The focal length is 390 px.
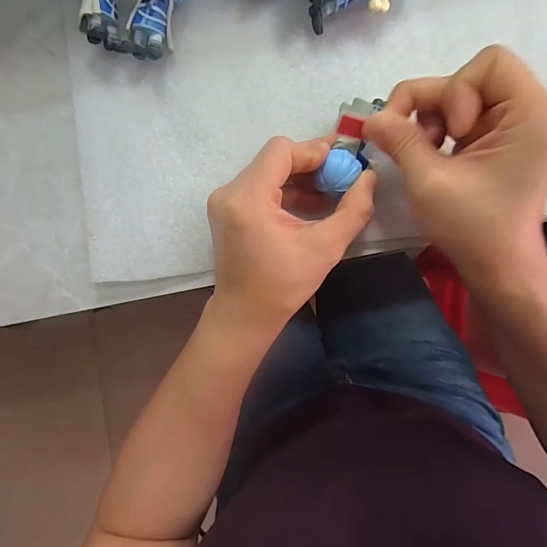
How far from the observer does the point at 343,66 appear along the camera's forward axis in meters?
0.252

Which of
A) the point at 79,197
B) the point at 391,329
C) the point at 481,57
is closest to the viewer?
the point at 481,57

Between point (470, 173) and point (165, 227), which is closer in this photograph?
point (470, 173)

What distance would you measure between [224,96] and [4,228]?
0.173 meters

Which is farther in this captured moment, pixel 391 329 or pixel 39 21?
pixel 391 329

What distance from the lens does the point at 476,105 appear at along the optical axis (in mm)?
185

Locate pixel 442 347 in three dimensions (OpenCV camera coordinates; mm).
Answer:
(182, 81, 453)

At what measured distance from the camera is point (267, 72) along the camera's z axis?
9.85 inches

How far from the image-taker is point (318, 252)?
0.208 m

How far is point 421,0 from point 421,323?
31.6 cm

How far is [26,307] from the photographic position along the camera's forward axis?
9.66 inches

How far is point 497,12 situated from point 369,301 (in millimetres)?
294

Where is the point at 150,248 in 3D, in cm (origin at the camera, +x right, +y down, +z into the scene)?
(-8.1, -1.6, 24.4)

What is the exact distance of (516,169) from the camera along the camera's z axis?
183mm

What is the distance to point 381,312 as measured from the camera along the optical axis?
0.470 metres

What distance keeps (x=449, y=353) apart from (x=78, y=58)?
0.445 metres

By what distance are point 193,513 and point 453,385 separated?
30.2cm

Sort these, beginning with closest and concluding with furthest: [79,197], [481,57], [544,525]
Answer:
[481,57] < [544,525] < [79,197]

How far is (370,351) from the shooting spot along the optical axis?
1.483 feet

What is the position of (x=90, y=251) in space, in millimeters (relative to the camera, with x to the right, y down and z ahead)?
(-118, -14, 237)

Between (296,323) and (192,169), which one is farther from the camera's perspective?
(296,323)

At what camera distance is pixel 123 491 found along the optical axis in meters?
0.251

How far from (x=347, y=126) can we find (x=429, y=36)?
0.103m
